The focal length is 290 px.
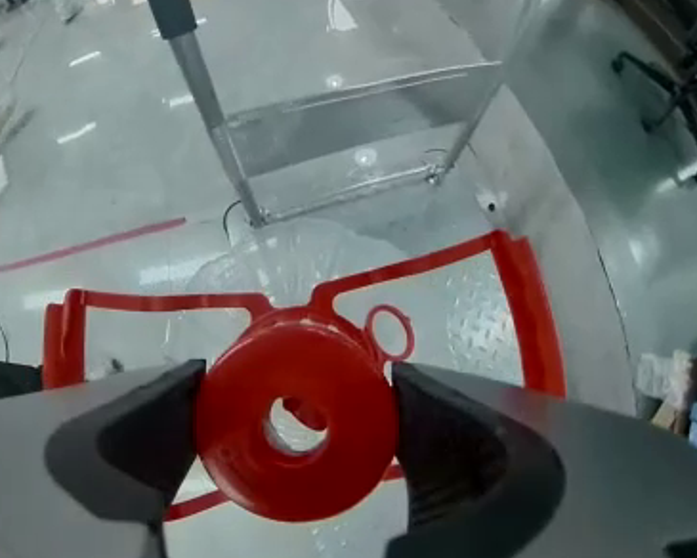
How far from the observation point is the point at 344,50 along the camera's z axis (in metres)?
1.010

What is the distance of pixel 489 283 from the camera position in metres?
0.675

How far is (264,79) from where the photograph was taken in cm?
93.2

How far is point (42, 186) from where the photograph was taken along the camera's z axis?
0.731 m

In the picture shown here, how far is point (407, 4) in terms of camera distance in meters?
0.940

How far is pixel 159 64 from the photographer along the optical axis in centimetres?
88.9

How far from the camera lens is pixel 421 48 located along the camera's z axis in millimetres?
1005

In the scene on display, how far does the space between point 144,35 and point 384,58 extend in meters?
1.237

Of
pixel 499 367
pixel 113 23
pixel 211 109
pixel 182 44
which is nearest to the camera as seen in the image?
pixel 182 44

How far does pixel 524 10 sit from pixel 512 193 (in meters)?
0.638

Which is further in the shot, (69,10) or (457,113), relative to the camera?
(69,10)

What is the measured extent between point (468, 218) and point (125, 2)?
224.8 centimetres

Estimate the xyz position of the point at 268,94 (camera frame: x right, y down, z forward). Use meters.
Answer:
(-0.292, -0.694, 0.920)

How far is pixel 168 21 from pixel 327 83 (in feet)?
3.173

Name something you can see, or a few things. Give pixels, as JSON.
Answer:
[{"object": "red cap", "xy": [268, 461]}]

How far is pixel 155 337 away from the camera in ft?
2.410

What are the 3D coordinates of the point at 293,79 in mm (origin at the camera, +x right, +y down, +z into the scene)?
(-202, -780, 948)

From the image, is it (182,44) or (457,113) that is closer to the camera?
(182,44)
